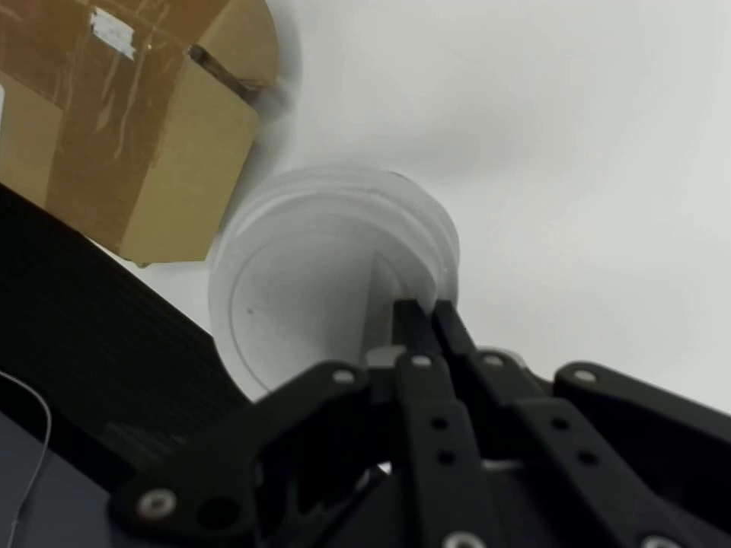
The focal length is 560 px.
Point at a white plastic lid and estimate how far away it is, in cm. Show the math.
Location: (337, 244)
Edge pixels: (210, 308), (452, 223)
Size in the image = sqrt((452 - 210)**2 + (308 - 223)**2) = 256 px
True size ~ 8.1 cm
Distance = focal length * true size / size in the image = 560 * 8.1 / 256 = 17.7 cm
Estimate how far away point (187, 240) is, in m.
0.285
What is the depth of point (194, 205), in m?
0.274
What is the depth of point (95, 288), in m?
1.332
